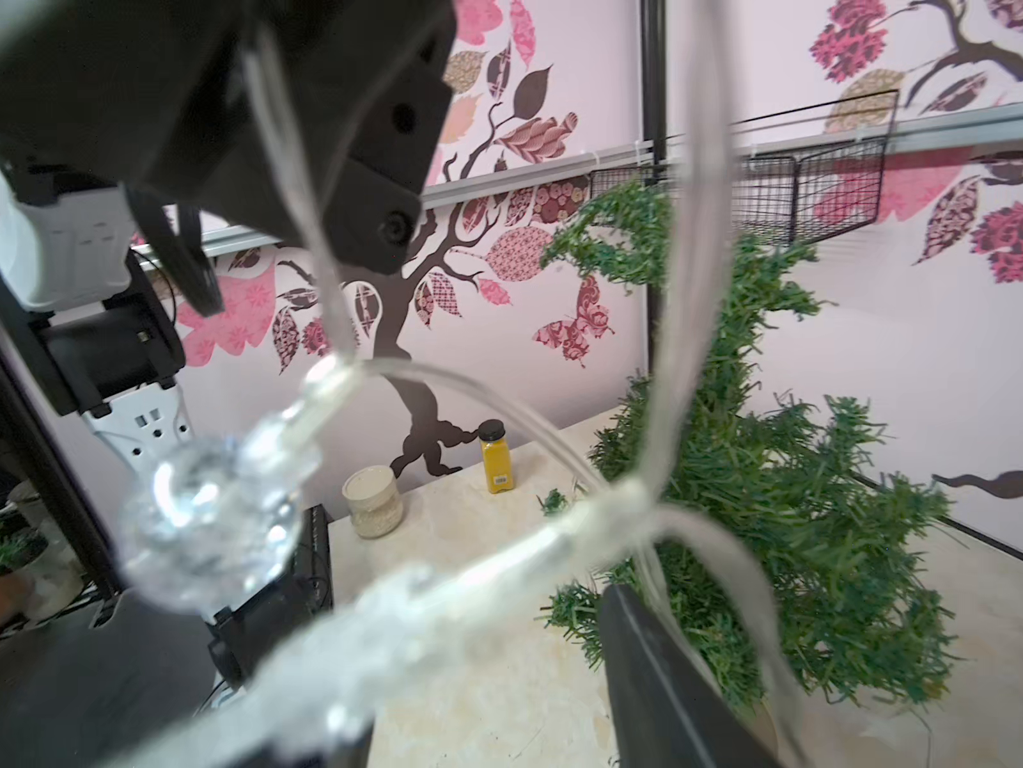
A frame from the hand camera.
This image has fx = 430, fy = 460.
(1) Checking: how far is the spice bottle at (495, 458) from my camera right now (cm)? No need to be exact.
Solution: 68 cm
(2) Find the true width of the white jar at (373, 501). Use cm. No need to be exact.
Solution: 8 cm
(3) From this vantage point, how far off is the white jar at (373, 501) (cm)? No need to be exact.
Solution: 64 cm
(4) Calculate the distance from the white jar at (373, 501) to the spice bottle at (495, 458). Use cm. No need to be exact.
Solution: 19 cm
